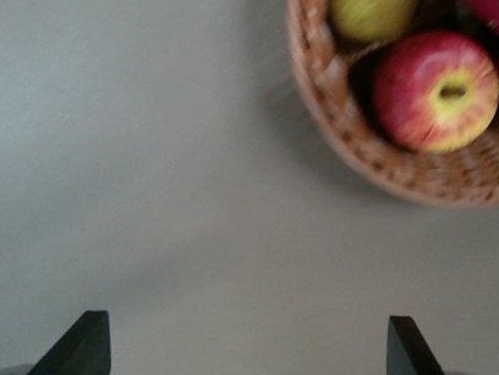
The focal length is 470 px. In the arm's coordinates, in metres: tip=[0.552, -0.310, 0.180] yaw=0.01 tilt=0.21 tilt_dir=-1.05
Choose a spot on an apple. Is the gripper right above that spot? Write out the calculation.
Apple: pixel (436, 90)
Spot straight below the gripper: (237, 182)
Offset right in the picture ≈ 0.113 m
Offset up in the picture ≈ 0.071 m
Picture right, in the arm's axes = (cos(yaw), sin(yaw)) = (cos(0.01), sin(0.01)) = (1.000, 0.010)
Picture up, in the arm's axes = (-sin(yaw), cos(yaw)) = (-0.010, 1.000)
Move = offset right × picture right + offset up × picture up = 0.113 × (1.000, 0.010) + 0.071 × (-0.010, 1.000) = (0.112, 0.072) m
Goal = tip + move = (0.552, -0.310) + (0.112, 0.072) = (0.664, -0.238) m
Distance to move = √(0.112² + 0.072²) = 0.133 m
Lined up (within 0.02 m)? 0.133 ≥ 0.02, so no
